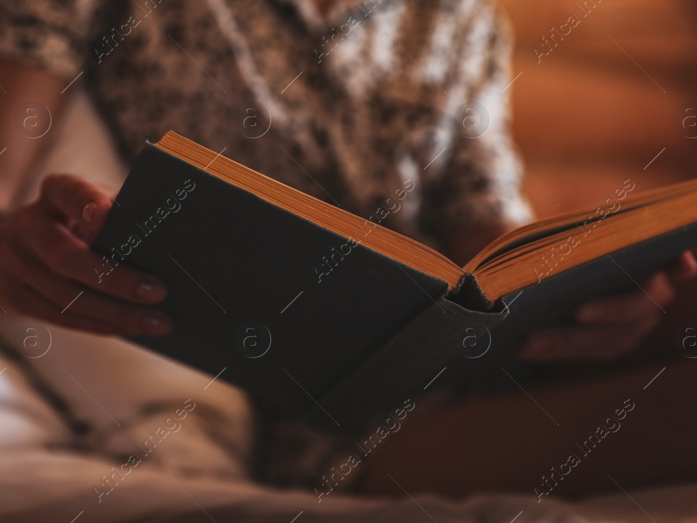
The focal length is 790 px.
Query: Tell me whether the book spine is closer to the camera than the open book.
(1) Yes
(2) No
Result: 2
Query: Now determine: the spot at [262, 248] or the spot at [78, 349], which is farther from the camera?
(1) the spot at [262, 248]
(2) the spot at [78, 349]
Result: 2
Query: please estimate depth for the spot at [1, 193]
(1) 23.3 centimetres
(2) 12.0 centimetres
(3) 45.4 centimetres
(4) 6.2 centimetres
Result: 3
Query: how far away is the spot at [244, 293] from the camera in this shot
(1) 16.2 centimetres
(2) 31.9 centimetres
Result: 2
